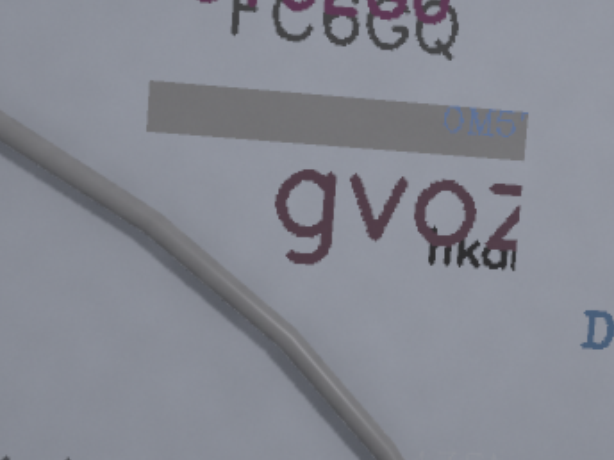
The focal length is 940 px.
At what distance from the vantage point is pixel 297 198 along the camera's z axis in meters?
0.210

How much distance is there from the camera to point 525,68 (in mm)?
209

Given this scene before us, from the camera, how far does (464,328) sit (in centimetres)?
21.4

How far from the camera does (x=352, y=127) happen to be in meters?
0.209

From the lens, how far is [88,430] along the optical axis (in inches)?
8.38

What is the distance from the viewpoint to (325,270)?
0.211 meters

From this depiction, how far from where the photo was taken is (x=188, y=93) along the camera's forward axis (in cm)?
20.7

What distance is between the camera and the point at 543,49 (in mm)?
209
